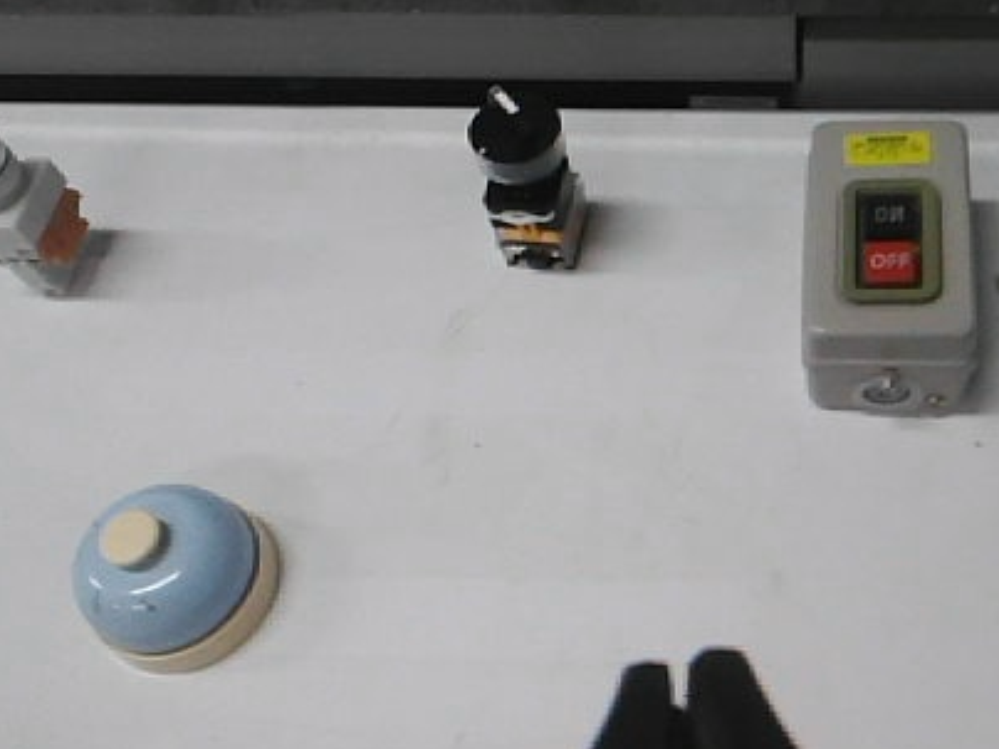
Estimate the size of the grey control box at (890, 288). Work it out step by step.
Real span ≈ 10.6 cm
Edge pixels: (890, 124), (890, 414)
Span in the image = 414 - 124 = 290 px
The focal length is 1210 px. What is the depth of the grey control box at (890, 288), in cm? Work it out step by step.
Distance = focal length · real span / span in the image = 1210 · 10.6 / 290 = 44.2 cm
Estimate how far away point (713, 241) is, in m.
0.49
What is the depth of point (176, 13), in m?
0.51
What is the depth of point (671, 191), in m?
0.51
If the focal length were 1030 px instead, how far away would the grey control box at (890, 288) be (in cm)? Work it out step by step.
Distance = focal length · real span / span in the image = 1030 · 10.6 / 290 = 37.6 cm
